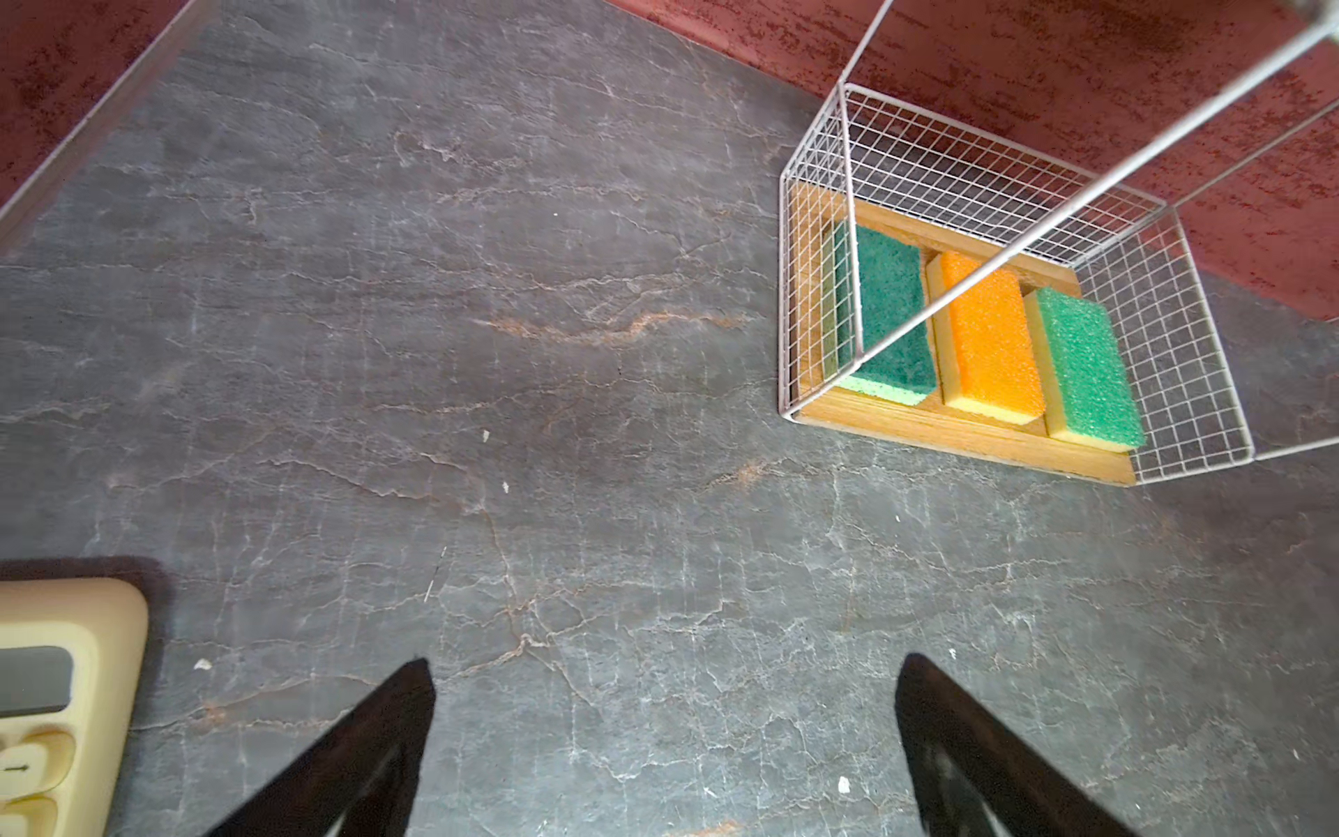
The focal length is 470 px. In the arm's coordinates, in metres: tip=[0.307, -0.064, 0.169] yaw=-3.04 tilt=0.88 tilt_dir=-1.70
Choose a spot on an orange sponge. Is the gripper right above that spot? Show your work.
Orange sponge: at (987, 364)
Where the gripper would land: (576, 646)
Offset right in the picture ≈ 0.275 m
Offset up in the picture ≈ 0.164 m
Picture right, in the arm's axes = (cos(yaw), sin(yaw)) = (cos(-3.04), sin(-3.04)) = (-0.995, -0.101)
Picture up, in the arm's axes = (-sin(yaw), cos(yaw)) = (0.101, -0.995)
Move = offset right * picture right + offset up * picture up = 0.275 * (-0.995, -0.101) + 0.164 * (0.101, -0.995) = (-0.257, -0.191) m
Target = tip + move = (0.307, -0.064) + (-0.257, -0.191) = (0.050, -0.255) m
Distance to move = sqrt((-0.257)^2 + (-0.191)^2) = 0.320 m
Lined up (within 0.02 m)? 0.320 >= 0.02, so no
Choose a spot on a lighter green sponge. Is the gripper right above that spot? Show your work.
Lighter green sponge: at (1085, 385)
Where the gripper would land: (576, 646)
Offset right in the picture ≈ 0.367 m
Offset up in the picture ≈ 0.160 m
Picture right, in the arm's axes = (cos(yaw), sin(yaw)) = (cos(-3.04), sin(-3.04)) = (-0.995, -0.101)
Picture up, in the arm's axes = (-sin(yaw), cos(yaw)) = (0.101, -0.995)
Move = offset right * picture right + offset up * picture up = 0.367 * (-0.995, -0.101) + 0.160 * (0.101, -0.995) = (-0.349, -0.196) m
Target = tip + move = (0.307, -0.064) + (-0.349, -0.196) = (-0.042, -0.260) m
Distance to move = sqrt((-0.349)^2 + (-0.196)^2) = 0.400 m
Lined up (within 0.02 m)? 0.400 >= 0.02, so no
